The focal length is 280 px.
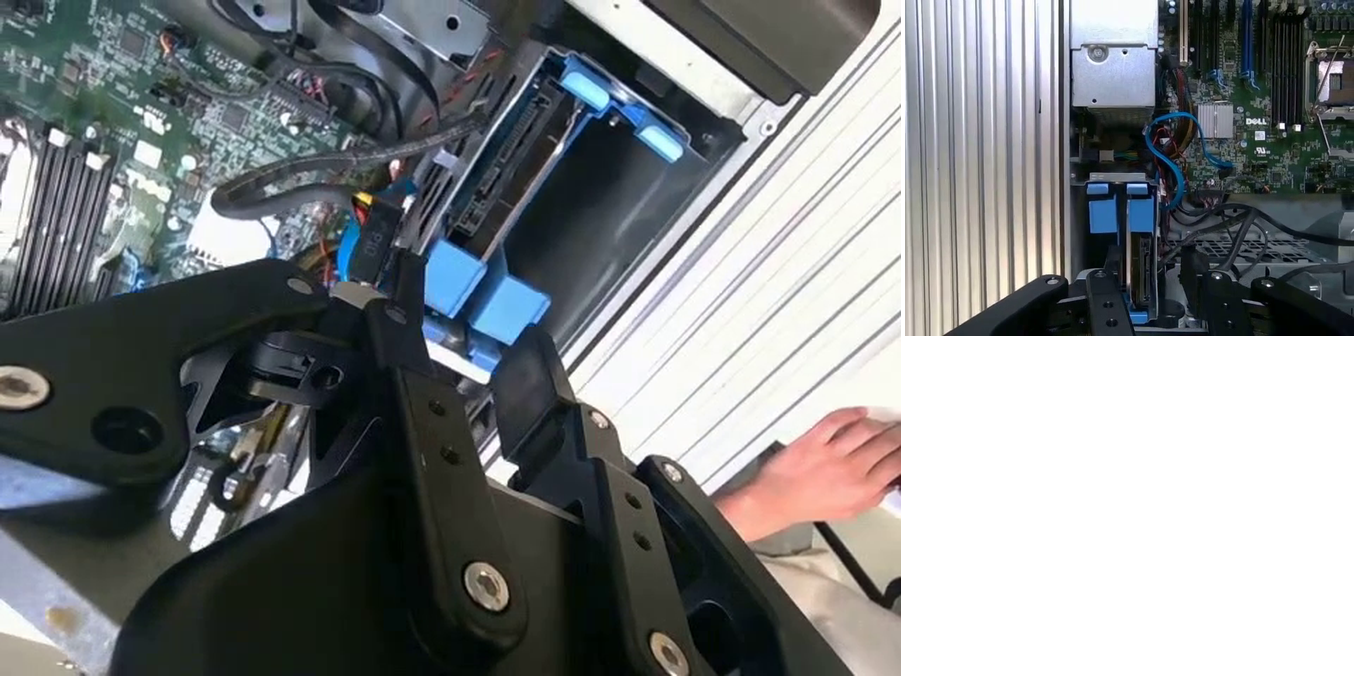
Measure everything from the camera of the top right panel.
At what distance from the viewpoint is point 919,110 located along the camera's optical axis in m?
0.366

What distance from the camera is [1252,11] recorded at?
0.344m

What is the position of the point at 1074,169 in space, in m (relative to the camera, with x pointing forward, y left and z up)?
(0.226, 0.044, 0.002)

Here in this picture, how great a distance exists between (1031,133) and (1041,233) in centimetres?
13.2

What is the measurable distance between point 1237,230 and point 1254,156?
0.099m

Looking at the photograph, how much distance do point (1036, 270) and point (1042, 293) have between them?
0.971ft

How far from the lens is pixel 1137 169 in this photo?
302mm

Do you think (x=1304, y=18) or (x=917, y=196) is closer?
(x=1304, y=18)

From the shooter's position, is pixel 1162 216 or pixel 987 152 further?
pixel 987 152

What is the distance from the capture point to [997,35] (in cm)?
36.3

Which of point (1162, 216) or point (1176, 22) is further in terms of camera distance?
point (1176, 22)

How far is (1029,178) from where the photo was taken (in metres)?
0.368

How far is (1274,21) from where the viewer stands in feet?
1.131

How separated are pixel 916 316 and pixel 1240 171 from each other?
470mm

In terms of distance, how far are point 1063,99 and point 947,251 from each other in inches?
11.80

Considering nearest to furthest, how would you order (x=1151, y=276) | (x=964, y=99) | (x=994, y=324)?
(x=994, y=324)
(x=1151, y=276)
(x=964, y=99)

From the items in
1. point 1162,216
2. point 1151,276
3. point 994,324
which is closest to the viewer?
point 994,324

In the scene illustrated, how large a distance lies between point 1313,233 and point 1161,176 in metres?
0.184

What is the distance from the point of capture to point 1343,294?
0.914 feet

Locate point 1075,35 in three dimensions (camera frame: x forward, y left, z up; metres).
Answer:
(0.203, 0.040, 0.100)

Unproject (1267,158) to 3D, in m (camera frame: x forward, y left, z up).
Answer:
(0.355, -0.178, 0.017)

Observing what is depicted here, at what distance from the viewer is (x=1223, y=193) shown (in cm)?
35.0

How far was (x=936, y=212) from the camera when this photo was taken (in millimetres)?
369
